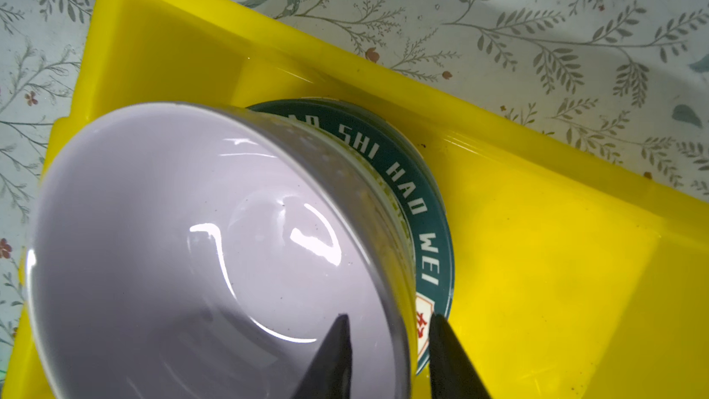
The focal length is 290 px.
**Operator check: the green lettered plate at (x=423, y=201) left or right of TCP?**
To center on the green lettered plate at (x=423, y=201), the arm must translate right.

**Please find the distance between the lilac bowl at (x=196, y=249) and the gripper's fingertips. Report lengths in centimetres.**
Right now, the lilac bowl at (x=196, y=249) is 10.4 cm from the gripper tips.

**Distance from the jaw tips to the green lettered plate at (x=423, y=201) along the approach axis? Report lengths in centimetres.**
The gripper's remaining advance to be level with the green lettered plate at (x=423, y=201) is 8.9 cm.

